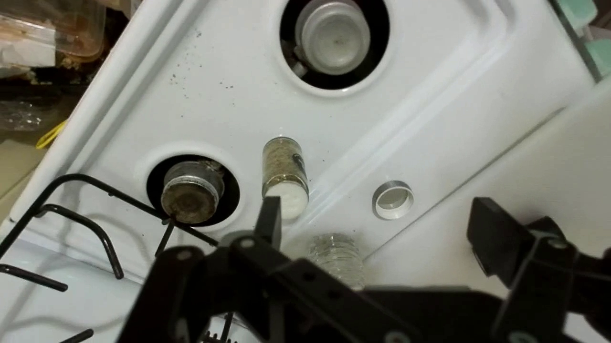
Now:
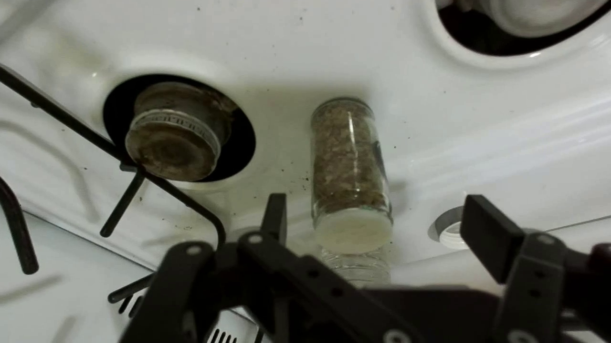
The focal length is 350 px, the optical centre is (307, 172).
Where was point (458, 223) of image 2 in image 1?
[381, 194]
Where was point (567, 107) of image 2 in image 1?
[405, 101]
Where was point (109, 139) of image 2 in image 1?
[152, 206]
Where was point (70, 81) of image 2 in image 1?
[127, 176]
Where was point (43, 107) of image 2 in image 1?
[115, 194]
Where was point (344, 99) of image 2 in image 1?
[275, 139]
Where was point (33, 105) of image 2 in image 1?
[110, 194]
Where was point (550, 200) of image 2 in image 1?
[436, 162]
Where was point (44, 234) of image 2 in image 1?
[123, 286]
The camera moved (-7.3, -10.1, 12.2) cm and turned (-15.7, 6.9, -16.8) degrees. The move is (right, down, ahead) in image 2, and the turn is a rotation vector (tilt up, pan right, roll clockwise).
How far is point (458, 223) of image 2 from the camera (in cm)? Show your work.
Match in image 1: (381, 194)
Lens distortion: small
With the camera's turn undone = (381, 194) rotated by (15.7, -6.9, 16.8) degrees = (343, 113)
Disparity in x = 343 − 458 = -115 px
Pixels from centre = 343 − 307 = 36 px
Depth = (focal length × move right − pixels from centre × move ahead) / disparity = (350 × (-7.3) − 36 × 12.2) / (-115) = (-2555 − 439.2) / (-115) = -2994.2 / (-115) = 26.0 cm
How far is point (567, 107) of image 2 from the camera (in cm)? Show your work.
Match in image 1: (405, 101)
Lens distortion: small
With the camera's turn undone = (405, 101) rotated by (15.7, -6.9, 16.8) degrees = (399, 26)
Disparity in x = 399 − 567 = -168 px
Pixels from centre = 399 − 307 = 92 px
Depth = (focal length × move right − pixels from centre × move ahead) / disparity = (350 × (-7.3) − 92 × 12.2) / (-168) = (-2555 − 1122.4) / (-168) = -3677.4 / (-168) = 21.9 cm
